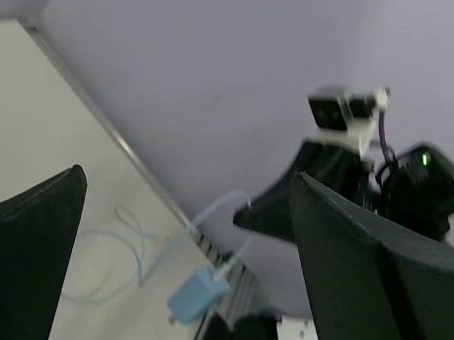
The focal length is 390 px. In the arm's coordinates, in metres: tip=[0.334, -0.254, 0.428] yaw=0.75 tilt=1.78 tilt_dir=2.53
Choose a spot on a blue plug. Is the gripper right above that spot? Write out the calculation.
Blue plug: at (197, 295)
Going straight down, the gripper lands: below the picture
Gap right in the picture ~ 0.151 m
Gap up in the picture ~ 0.090 m
Picture right, in the arm's axes = (cos(yaw), sin(yaw)) = (cos(0.75), sin(0.75)) = (0.732, 0.682)
Picture up, in the arm's axes = (-sin(yaw), cos(yaw)) = (-0.682, 0.732)
Move = gap right * picture right + gap up * picture up = 0.151 * (0.732, 0.682) + 0.090 * (-0.682, 0.732) = (0.049, 0.169) m
New position = tip + move = (0.334, -0.254) + (0.049, 0.169) = (0.383, -0.085) m
Distance to move = sqrt(0.049**2 + 0.169**2) = 0.176 m
Lined up (within 0.02 m)? 0.176 >= 0.02, so no
